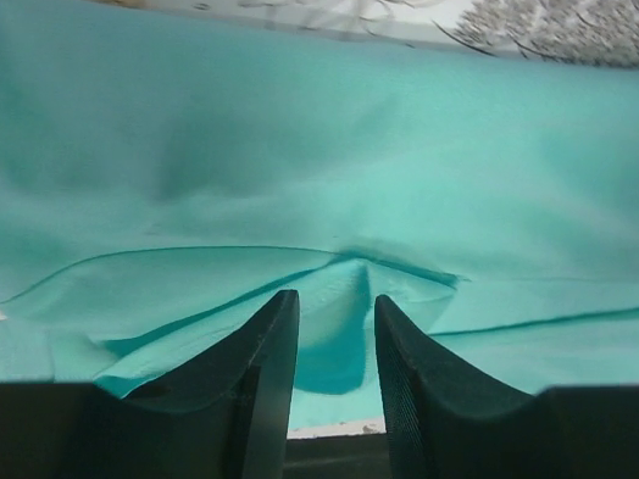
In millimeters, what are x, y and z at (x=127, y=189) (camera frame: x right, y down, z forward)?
(-61, -16, 154)

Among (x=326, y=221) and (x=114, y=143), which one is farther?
(x=326, y=221)

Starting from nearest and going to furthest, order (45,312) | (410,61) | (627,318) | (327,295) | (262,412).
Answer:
1. (262,412)
2. (410,61)
3. (45,312)
4. (327,295)
5. (627,318)

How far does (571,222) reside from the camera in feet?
0.65

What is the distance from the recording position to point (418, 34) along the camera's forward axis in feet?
0.46

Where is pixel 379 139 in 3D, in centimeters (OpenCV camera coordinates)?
(2.0, -3.2, 15.5)

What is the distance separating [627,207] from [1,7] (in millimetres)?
226

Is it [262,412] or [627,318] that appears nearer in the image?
[262,412]

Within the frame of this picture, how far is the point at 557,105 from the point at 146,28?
12.9 centimetres

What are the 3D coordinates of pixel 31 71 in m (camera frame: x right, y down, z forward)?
(-0.076, -0.045, 0.128)

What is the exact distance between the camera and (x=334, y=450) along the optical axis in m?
0.39

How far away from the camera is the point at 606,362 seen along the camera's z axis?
1.007 ft

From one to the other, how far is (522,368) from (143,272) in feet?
0.78

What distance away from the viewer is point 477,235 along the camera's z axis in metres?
0.20

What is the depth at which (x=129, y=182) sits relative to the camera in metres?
0.15

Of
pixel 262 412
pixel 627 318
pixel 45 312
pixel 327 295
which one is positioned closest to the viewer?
pixel 262 412

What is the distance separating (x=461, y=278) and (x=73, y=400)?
0.20m

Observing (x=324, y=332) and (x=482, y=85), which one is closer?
(x=482, y=85)

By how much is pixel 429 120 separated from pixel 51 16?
108 mm

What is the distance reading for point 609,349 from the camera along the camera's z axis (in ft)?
0.97

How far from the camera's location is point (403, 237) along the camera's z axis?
7.72 inches

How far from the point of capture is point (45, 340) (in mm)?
222

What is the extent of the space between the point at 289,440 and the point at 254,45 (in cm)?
30.4
